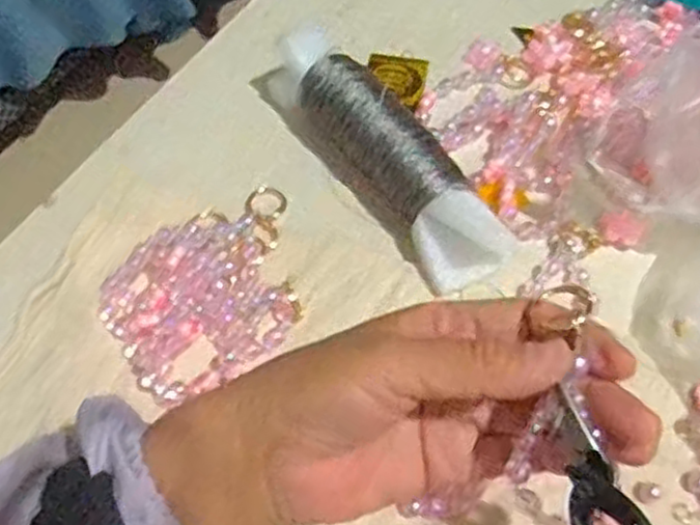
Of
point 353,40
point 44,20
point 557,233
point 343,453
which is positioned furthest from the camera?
point 44,20

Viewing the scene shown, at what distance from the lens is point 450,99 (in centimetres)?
46.9

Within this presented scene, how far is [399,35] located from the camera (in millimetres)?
517

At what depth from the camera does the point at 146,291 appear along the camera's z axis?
1.278 feet

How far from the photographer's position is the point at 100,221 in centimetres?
41.5

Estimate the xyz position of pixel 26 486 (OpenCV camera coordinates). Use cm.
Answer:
(-12.0, 8.3, 28.1)

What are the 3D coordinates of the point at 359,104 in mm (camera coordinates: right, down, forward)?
(5, -87, 415)

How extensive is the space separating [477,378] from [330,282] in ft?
0.535

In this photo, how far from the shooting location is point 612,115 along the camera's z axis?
0.445 meters

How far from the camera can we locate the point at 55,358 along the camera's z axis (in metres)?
0.378

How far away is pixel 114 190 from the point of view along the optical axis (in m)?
0.425

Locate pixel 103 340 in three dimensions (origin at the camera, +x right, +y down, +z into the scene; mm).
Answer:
(-125, 40, 385)

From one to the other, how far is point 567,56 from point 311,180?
179mm

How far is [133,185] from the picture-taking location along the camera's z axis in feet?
1.399

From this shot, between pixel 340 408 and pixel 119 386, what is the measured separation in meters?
0.161

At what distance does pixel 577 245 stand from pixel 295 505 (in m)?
0.221

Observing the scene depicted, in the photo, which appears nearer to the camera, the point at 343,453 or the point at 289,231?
the point at 343,453

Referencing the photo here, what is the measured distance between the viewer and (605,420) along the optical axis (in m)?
0.255

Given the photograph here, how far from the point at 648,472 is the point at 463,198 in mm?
158

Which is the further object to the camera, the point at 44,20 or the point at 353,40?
the point at 44,20

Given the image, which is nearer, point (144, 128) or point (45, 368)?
point (45, 368)

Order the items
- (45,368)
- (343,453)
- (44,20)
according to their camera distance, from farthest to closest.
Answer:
(44,20) > (45,368) > (343,453)

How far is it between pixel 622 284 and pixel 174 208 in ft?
0.808
